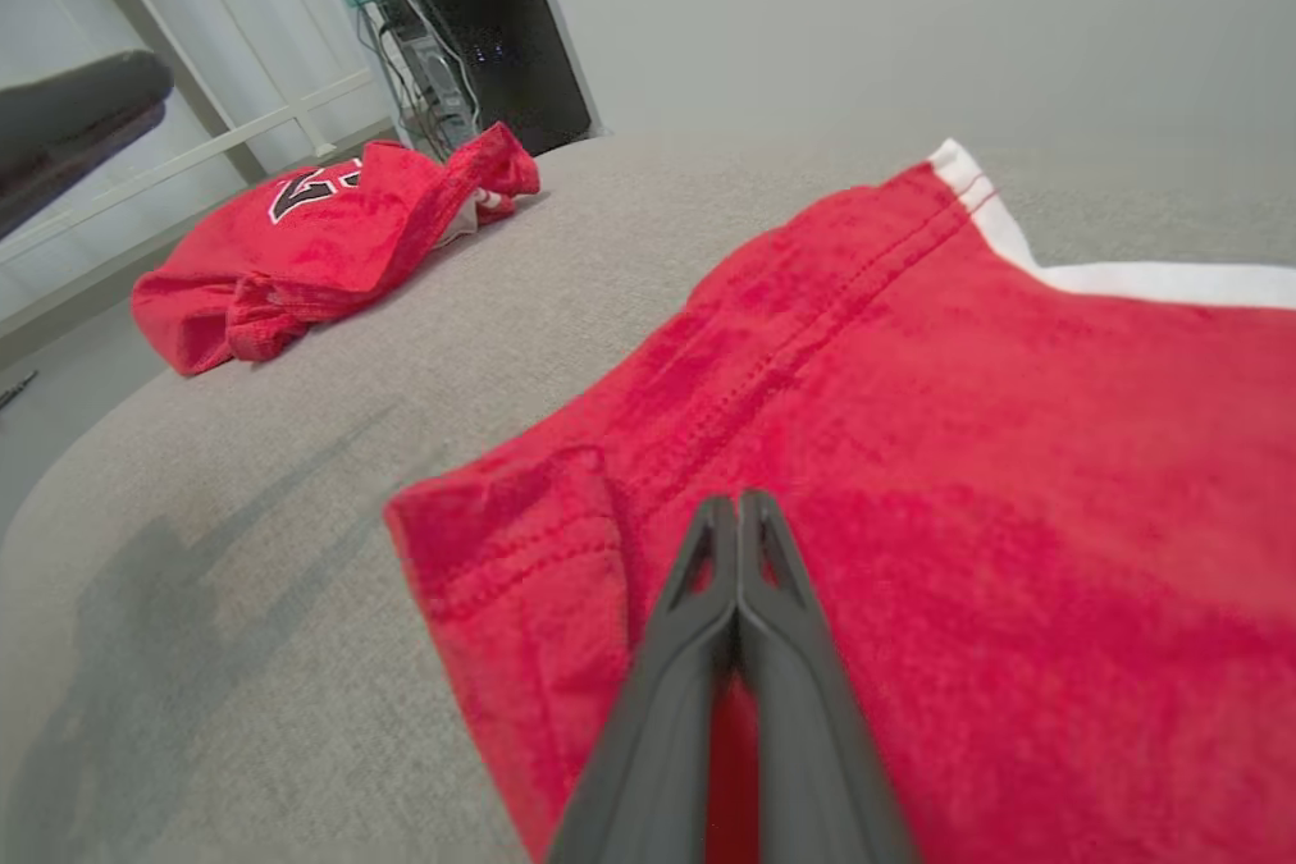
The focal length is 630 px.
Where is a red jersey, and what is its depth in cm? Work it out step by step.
Location: (293, 251)
Edges: (145, 337), (514, 137)
Apparent span = sqrt((514 - 145)^2 + (337 - 137)^2) = 420 px
Real span: about 23.1 cm
Depth = focal length * real span / apparent span = 630 * 23.1 / 420 = 34.6 cm
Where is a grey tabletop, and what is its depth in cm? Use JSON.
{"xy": [229, 521], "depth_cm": 22.1}
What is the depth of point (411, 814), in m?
0.125
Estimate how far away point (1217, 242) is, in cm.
18.2
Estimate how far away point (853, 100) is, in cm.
64.8
